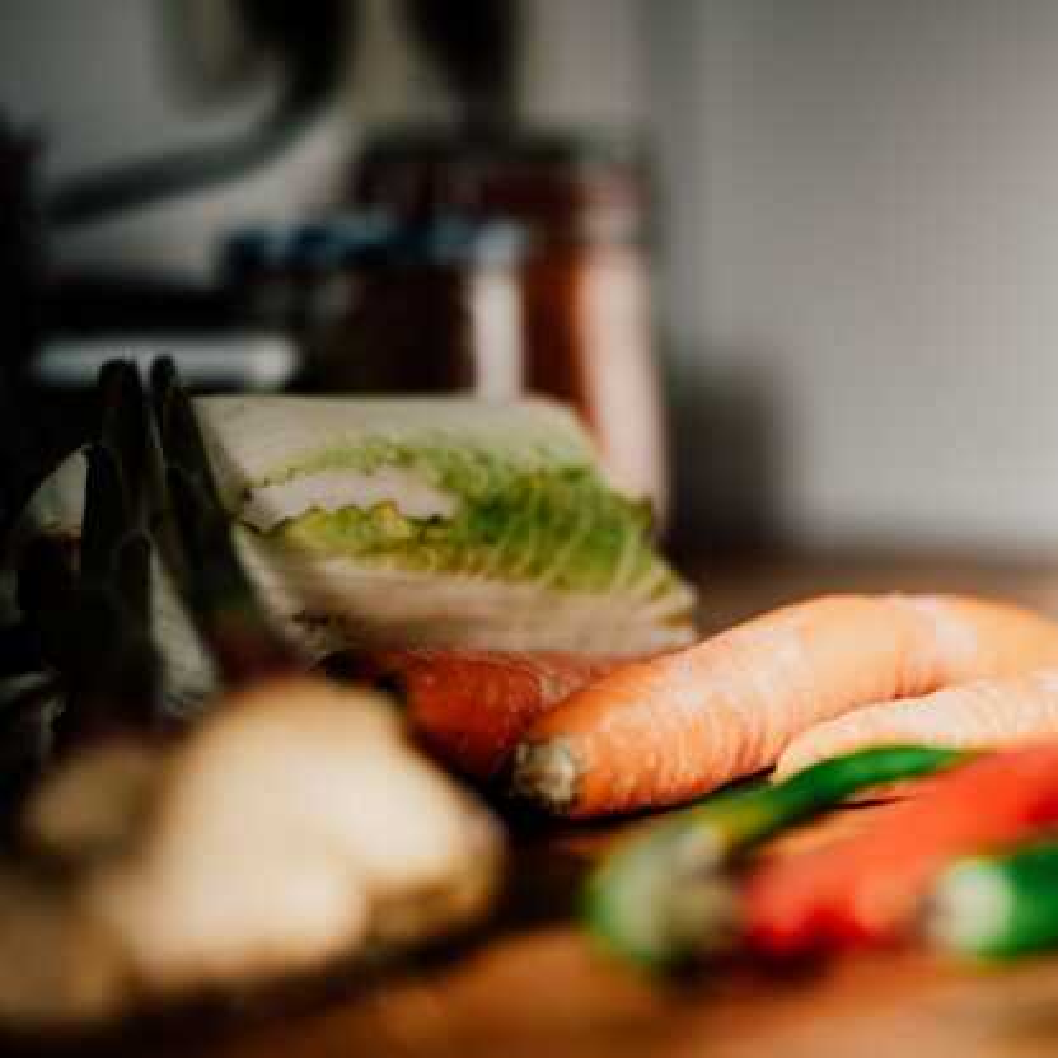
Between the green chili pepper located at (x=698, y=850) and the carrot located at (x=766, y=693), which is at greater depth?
the carrot

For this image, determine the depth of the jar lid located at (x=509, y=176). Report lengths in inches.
approx. 46.3 inches

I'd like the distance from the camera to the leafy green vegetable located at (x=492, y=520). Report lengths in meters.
approx. 0.804 meters

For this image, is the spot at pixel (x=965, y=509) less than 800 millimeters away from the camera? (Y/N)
N

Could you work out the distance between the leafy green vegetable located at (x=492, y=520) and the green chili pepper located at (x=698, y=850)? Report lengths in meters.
approx. 0.248 meters

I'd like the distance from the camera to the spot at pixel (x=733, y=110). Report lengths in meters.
approx. 1.408 meters

